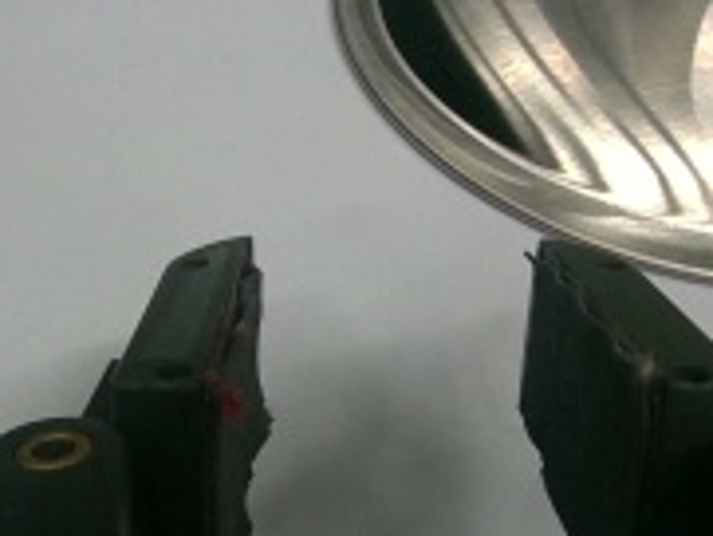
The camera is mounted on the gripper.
The round base dish seen at column 699, row 65: more than 300 millimeters from the lens or not? Nope.
Could you estimate how far the spot at column 423, row 478 is from the camera? The spot at column 423, row 478 sits about 118 millimeters away.
Judge whether the spot at column 33, row 470 lies more than 130 millimeters away from the camera. Nope.
Next, the distance between the round base dish seen at column 699, row 65 and the spot at column 423, row 478. Approximately 105 millimeters.
What's the depth of the spot at column 194, row 447 in this frame? Depth: 67 millimeters.
